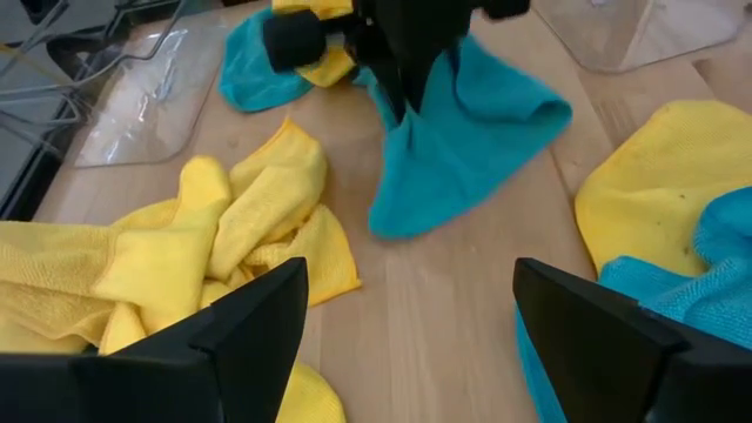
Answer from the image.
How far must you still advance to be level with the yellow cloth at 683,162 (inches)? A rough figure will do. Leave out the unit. 7
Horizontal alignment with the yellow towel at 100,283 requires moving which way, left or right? left
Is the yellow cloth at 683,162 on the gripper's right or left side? right
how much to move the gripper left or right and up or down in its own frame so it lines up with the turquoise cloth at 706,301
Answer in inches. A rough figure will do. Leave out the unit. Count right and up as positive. [6, -2]
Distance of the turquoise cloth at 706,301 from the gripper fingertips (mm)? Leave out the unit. 174
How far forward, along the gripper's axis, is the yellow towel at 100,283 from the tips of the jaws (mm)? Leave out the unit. 124
